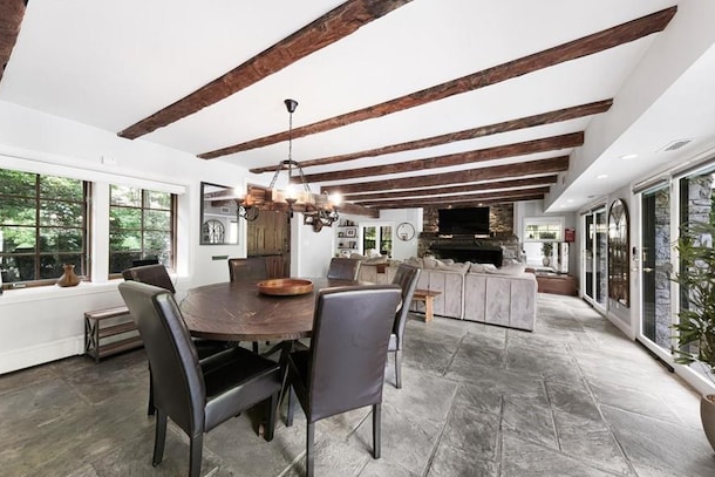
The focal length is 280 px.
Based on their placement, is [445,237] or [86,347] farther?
[445,237]

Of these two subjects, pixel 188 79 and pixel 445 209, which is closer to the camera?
pixel 188 79

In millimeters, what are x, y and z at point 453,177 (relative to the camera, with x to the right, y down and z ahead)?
(1544, -980, 4479)

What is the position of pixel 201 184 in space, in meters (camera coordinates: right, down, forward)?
(-2.21, -0.76, 3.94)

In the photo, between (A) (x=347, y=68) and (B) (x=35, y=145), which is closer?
(A) (x=347, y=68)

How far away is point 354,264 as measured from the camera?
3.38 m

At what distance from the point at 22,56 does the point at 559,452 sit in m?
4.09

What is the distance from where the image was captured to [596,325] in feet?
13.1

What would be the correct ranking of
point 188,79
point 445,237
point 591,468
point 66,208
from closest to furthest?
point 591,468
point 188,79
point 66,208
point 445,237

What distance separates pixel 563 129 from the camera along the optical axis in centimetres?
276

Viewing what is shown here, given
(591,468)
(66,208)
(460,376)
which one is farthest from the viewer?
(66,208)

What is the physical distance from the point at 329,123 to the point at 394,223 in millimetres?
6110

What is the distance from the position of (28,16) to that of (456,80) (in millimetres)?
2415

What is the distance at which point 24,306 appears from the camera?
2.58m

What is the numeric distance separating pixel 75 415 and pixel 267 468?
151 cm

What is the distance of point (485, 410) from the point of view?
198 centimetres

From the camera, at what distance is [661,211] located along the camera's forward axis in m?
3.02

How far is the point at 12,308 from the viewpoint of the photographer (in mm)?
2518

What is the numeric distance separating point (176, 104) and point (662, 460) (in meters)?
4.05

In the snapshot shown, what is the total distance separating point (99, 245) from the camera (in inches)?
120

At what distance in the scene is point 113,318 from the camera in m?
3.00

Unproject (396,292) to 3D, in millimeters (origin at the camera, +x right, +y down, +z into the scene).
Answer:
(192, 264, 1345)

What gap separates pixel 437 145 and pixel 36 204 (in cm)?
414
